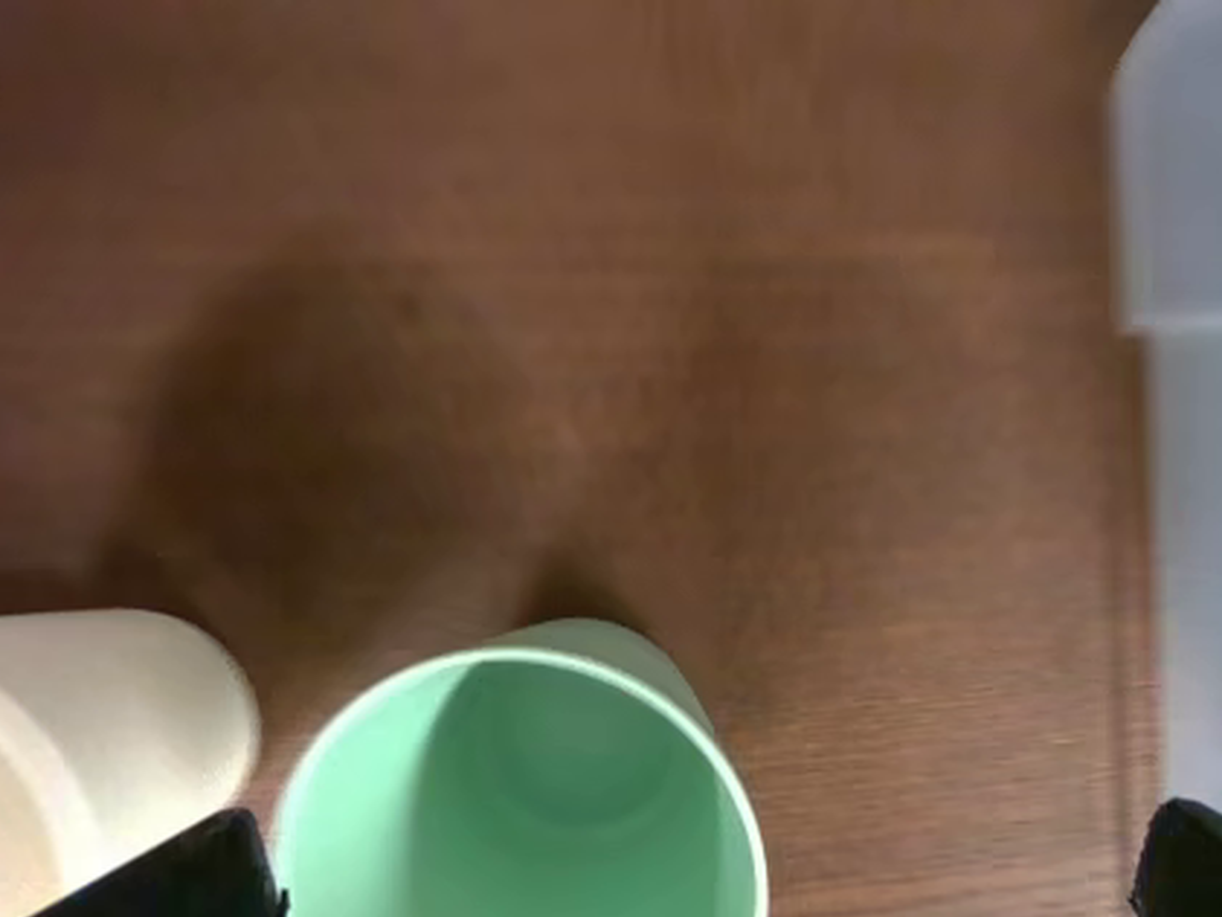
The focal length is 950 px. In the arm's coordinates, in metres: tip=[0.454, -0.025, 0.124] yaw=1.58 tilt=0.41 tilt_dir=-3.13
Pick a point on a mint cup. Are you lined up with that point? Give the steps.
Mint cup: pixel (523, 854)
Spot straight below the gripper: (711, 725)
Gap right in the image ≈ -0.043 m
Gap up in the image ≈ -0.048 m
Image right, in the arm's axes = (cos(yaw), sin(yaw)) = (cos(1.58), sin(1.58)) = (-0.009, 1.000)
Image up, in the arm's axes = (-sin(yaw), cos(yaw)) = (-1.000, -0.009)
Move = gap right * image right + gap up * image up = -0.043 * (-0.009, 1.000) + (-0.048) * (-1.000, -0.009) = (0.048, -0.043) m
Goal = tip + move = (0.454, -0.025) + (0.048, -0.043) = (0.502, -0.068) m
Distance to move = sqrt(0.048^2 + (-0.043)^2) = 0.064 m
Lined up (within 0.02 m)? 0.064 >= 0.02, so no
